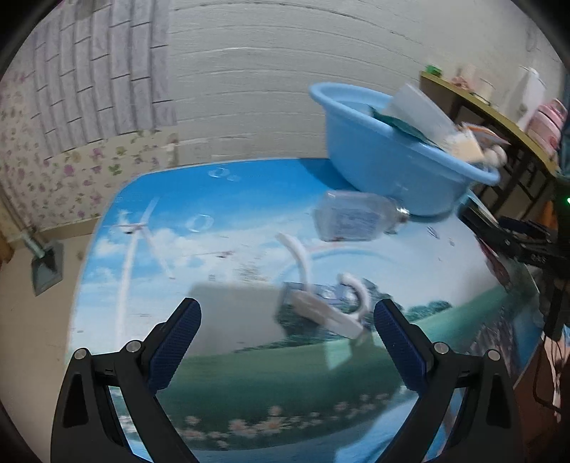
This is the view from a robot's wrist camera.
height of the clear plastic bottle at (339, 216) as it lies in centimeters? 3.7 cm
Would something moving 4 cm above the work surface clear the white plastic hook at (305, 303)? yes
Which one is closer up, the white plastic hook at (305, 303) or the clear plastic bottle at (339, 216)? the white plastic hook
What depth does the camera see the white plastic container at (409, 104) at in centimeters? 13.8 cm
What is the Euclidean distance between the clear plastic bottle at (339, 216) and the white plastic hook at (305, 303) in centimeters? 7.4 cm
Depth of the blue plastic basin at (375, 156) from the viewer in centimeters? 17.1 cm
